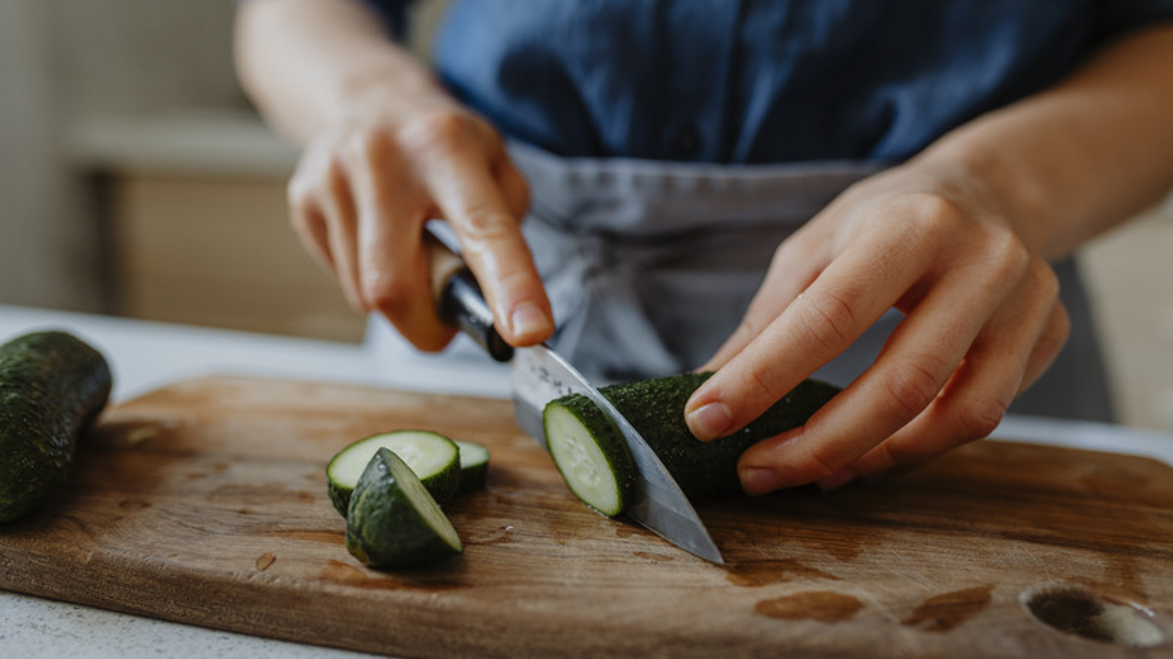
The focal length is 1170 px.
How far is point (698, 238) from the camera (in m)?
0.64
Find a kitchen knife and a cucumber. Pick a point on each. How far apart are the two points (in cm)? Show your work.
Kitchen knife: pixel (558, 382), depth ≈ 50.0 cm
Cucumber: pixel (663, 437), depth ≈ 45.7 cm
Offset in the image plane ≈ 4.6 cm
Depth offset = 50.0 - 45.7 = 4.3 cm
Total distance = √(offset in the image plane² + depth offset²) = √(4.6² + 4.3²) = 6.3 cm
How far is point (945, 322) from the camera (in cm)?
44.2
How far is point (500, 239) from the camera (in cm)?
50.9
